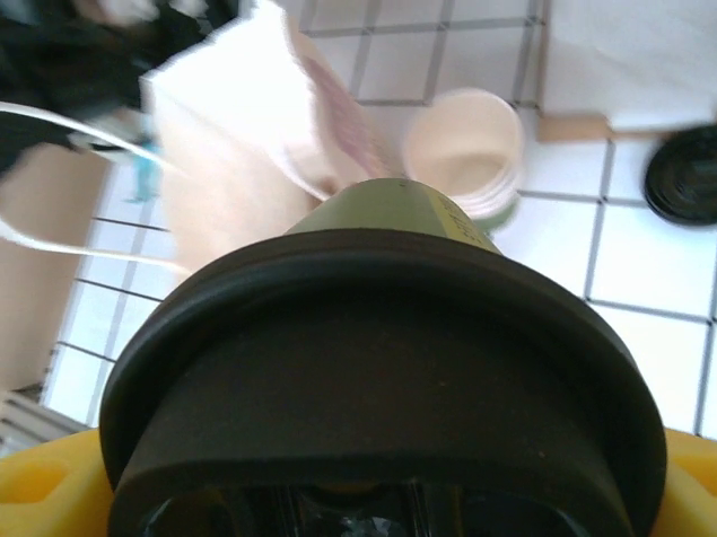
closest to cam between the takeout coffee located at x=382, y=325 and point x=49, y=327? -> takeout coffee located at x=382, y=325
